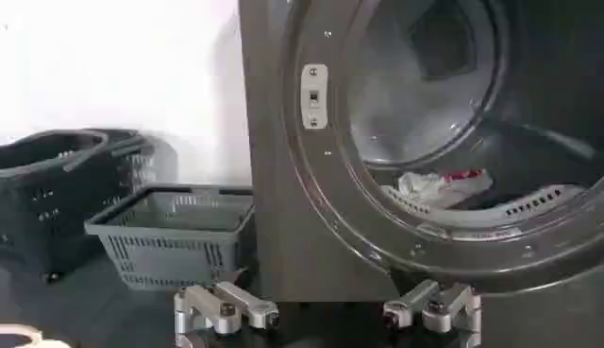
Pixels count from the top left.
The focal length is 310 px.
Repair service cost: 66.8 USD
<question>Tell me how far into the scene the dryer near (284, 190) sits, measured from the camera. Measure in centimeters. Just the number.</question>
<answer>4.2</answer>
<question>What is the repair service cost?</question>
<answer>66.8 USD</answer>
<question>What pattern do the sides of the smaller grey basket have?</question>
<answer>rows of slots</answer>
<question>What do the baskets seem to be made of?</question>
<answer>plastic</answer>
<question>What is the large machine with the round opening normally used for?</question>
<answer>drying or washing laundry</answer>
